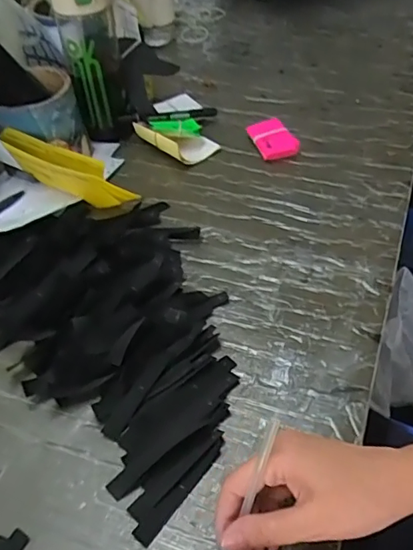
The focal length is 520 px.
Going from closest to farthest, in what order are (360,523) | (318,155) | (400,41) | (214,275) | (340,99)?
1. (360,523)
2. (214,275)
3. (318,155)
4. (340,99)
5. (400,41)

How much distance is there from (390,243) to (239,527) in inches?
13.84

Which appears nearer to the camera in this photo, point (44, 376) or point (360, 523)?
point (360, 523)

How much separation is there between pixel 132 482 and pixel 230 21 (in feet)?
2.836

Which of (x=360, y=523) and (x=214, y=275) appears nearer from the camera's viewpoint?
(x=360, y=523)

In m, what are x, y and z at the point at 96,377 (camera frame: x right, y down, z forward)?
(-0.094, 0.088, 0.450)

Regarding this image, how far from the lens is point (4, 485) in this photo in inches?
16.07

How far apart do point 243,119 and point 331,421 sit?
0.459 meters

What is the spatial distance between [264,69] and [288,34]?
0.142 meters

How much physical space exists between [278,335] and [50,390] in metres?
0.208

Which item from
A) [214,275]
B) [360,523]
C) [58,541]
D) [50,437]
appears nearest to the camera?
[360,523]

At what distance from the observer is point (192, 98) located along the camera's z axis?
772mm

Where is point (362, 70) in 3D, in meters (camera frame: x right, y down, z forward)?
(0.259, -0.338, 0.864)

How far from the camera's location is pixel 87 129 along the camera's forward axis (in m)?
0.721

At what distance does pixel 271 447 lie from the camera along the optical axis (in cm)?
32.2

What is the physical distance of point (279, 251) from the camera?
0.563 meters

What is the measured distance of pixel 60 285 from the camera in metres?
0.503

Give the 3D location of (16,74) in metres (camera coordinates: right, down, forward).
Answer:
(-0.236, -0.249, 0.671)

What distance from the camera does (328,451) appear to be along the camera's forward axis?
326mm

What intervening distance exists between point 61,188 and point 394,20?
0.713 meters

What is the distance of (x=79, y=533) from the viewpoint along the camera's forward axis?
37.7 cm

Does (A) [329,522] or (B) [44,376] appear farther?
(B) [44,376]

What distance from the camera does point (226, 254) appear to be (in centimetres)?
56.7
